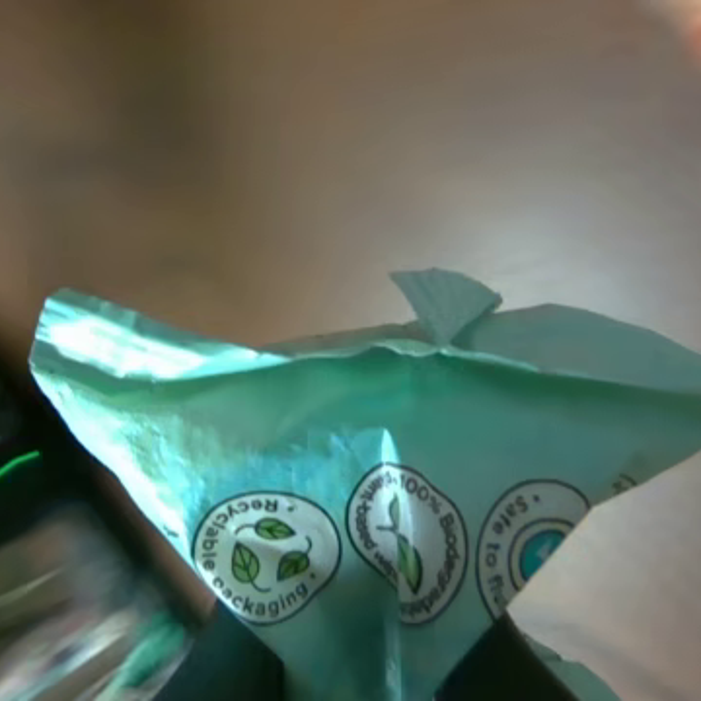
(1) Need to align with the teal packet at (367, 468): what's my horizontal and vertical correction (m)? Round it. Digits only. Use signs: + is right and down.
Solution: (+0.00, -0.03)
